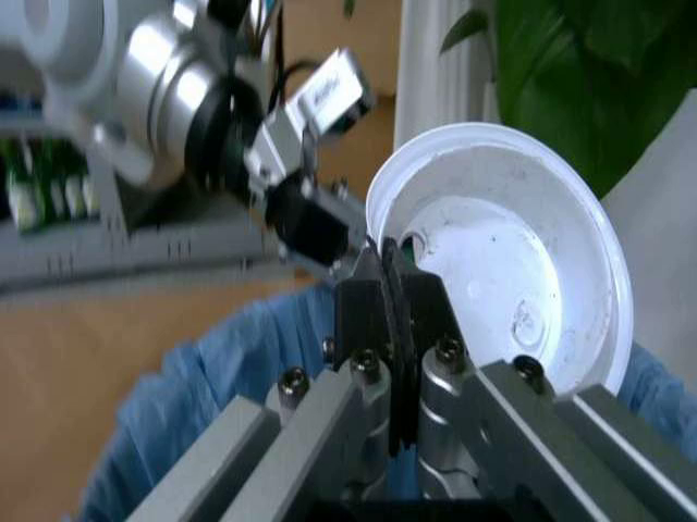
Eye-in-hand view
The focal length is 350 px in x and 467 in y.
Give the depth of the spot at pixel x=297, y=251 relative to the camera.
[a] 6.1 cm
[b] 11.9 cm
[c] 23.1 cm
c
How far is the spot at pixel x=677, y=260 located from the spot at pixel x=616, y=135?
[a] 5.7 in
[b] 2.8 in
a
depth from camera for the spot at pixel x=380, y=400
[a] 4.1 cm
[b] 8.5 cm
b
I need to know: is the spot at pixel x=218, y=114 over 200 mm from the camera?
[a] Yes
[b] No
a
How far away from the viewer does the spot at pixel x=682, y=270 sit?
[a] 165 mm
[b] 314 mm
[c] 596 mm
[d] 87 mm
b
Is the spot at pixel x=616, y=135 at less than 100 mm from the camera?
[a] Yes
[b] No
b
